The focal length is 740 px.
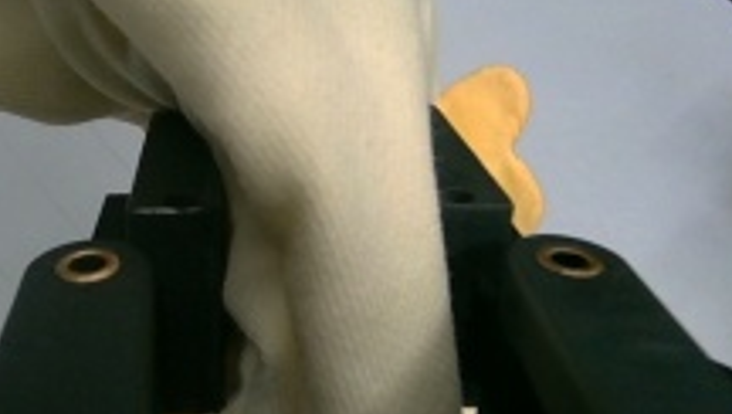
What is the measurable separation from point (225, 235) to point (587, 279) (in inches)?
1.59

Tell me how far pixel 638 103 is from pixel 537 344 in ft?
1.227

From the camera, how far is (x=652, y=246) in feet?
1.220

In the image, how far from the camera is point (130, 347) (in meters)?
0.065

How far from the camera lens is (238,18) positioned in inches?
3.27

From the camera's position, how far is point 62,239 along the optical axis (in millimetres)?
243

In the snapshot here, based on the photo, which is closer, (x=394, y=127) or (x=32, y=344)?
(x=32, y=344)

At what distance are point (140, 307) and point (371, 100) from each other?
3.7 centimetres

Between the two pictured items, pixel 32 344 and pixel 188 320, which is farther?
pixel 188 320

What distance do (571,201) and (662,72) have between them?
0.130 meters

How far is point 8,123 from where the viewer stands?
0.253 meters

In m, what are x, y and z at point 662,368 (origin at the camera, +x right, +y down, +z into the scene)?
(0.025, 0.014, 0.069)

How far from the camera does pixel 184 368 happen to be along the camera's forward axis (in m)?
0.086

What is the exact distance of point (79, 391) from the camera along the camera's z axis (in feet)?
0.193

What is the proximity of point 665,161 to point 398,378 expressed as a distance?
0.363m

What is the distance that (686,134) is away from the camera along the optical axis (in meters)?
0.426

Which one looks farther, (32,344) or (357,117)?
(357,117)

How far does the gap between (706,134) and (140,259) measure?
1.355ft

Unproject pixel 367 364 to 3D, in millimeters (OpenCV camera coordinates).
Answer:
(0, 17, 79)

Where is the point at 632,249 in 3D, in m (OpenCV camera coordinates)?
(0.121, 0.020, 0.365)

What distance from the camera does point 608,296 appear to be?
0.079 metres
